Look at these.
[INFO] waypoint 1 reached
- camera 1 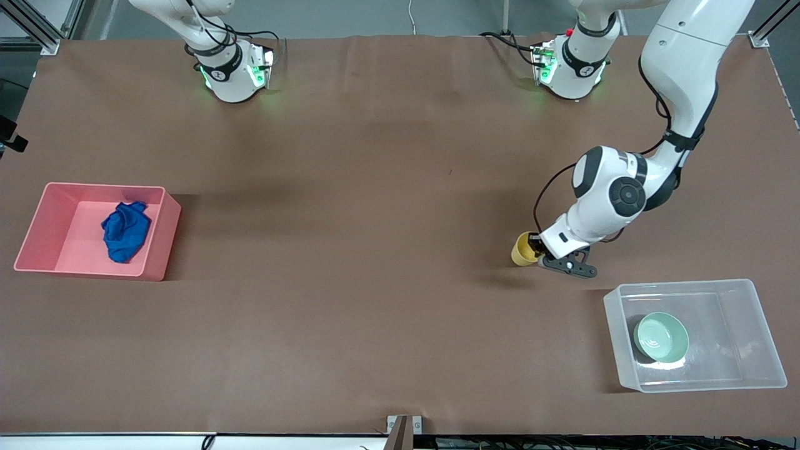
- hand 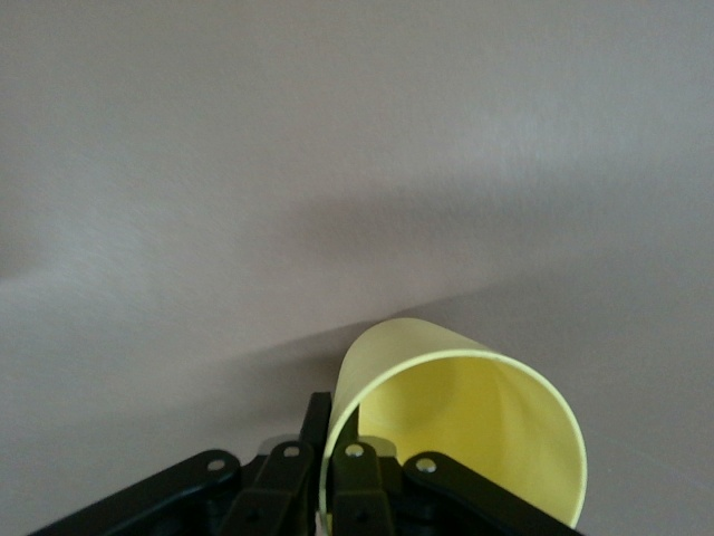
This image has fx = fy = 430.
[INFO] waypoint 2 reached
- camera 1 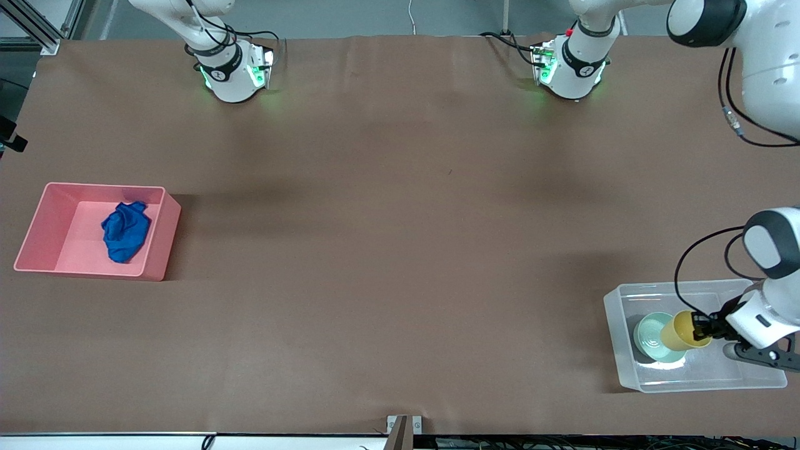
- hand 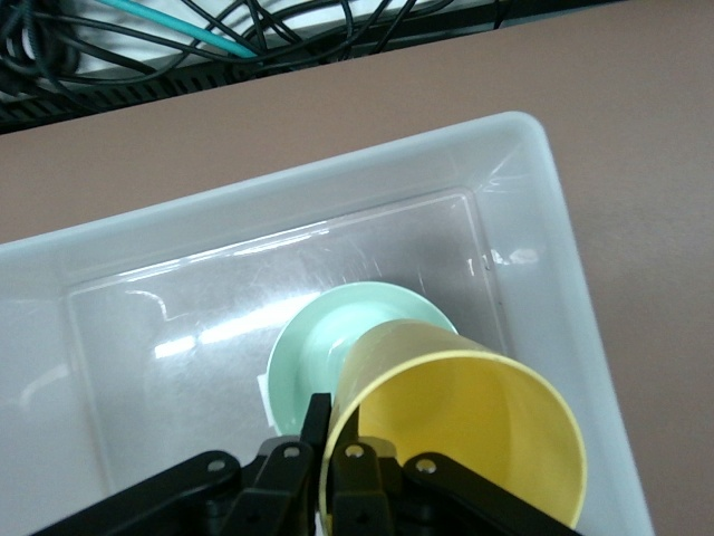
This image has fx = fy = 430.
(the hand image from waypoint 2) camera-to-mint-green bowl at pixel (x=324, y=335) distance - 288 mm
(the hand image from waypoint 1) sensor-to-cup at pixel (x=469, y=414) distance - 198 mm
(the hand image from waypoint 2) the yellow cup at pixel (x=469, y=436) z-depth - 192 mm
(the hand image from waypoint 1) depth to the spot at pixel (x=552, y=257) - 212 mm
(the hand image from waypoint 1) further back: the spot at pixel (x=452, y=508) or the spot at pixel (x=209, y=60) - the spot at pixel (x=209, y=60)
